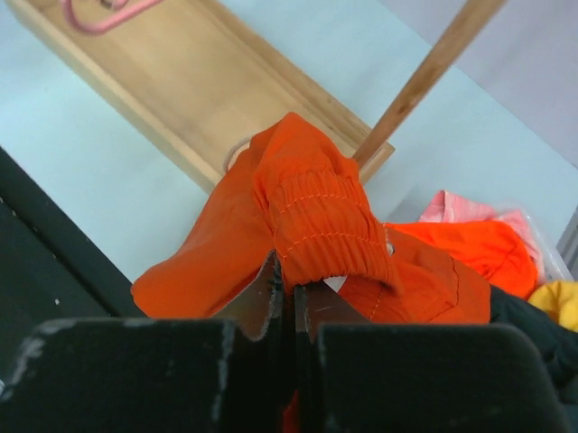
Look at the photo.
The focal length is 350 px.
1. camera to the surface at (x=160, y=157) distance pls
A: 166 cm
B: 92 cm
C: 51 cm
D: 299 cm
C
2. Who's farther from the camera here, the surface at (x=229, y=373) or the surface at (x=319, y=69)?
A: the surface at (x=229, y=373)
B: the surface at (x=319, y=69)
B
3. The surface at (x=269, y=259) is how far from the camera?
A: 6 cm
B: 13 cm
B
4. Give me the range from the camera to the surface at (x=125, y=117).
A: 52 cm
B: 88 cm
A
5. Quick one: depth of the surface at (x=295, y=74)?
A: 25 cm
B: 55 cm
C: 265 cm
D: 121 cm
B
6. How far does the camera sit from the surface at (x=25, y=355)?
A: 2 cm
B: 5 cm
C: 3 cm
C
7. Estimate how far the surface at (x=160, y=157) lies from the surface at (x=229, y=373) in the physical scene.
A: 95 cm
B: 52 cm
B
